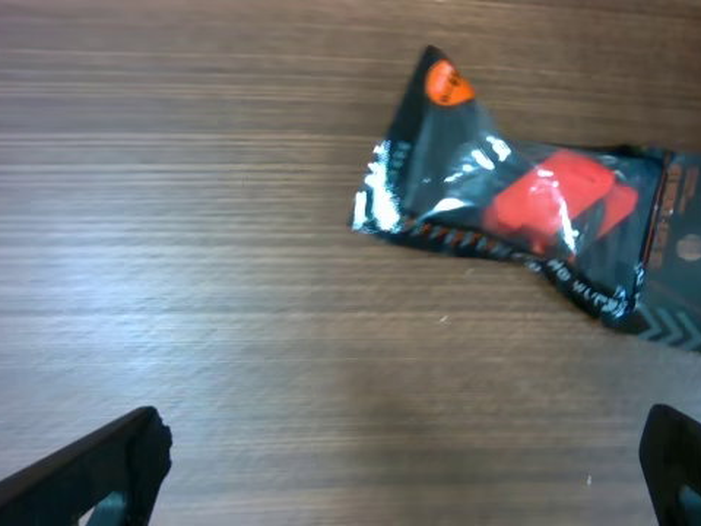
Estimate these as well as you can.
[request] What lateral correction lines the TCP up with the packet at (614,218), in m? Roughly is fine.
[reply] 0.08 m to the right
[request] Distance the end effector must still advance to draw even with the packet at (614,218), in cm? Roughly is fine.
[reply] about 10 cm
